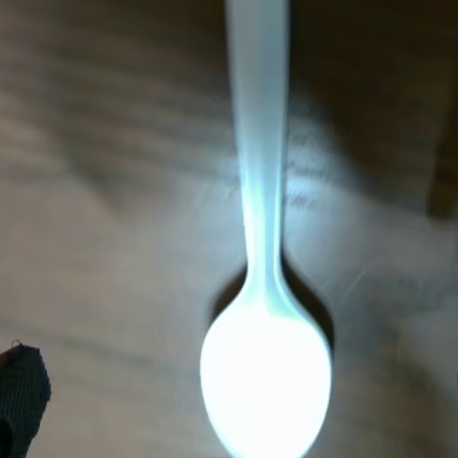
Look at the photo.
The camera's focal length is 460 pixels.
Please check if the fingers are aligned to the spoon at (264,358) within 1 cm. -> no
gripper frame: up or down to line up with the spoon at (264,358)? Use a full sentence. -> In gripper coordinates, pointing straight at the spoon at (264,358) requires the gripper to move down.
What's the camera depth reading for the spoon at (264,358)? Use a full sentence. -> Looking through the camera, the spoon at (264,358) is about 13.7 cm away.
